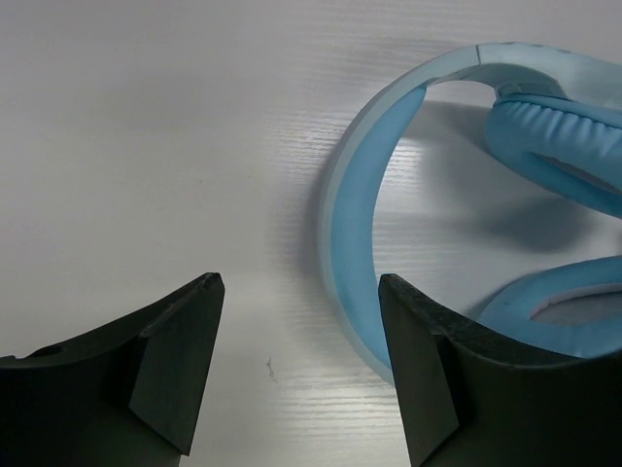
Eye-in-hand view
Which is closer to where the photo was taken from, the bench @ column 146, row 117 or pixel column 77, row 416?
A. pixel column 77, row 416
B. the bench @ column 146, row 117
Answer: A
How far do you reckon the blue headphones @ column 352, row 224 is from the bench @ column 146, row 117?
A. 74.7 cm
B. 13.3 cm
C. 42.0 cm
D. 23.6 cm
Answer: B
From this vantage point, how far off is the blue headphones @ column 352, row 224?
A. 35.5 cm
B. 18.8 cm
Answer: B
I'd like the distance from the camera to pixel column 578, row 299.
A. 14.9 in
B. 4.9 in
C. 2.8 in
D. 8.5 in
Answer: D
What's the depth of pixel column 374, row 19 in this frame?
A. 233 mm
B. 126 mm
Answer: A
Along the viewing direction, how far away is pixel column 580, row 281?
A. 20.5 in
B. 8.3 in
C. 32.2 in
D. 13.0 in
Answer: B
